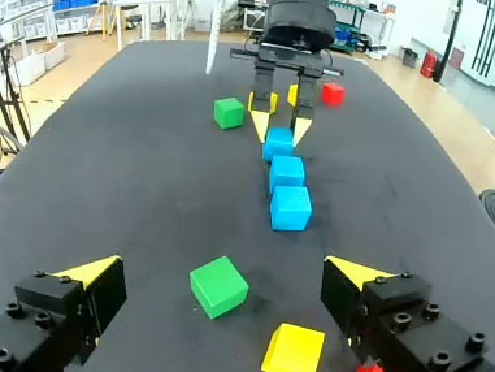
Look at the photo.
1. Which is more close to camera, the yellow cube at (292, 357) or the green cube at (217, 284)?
The yellow cube
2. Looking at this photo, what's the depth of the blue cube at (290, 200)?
236 millimeters
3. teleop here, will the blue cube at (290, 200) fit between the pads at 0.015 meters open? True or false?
False
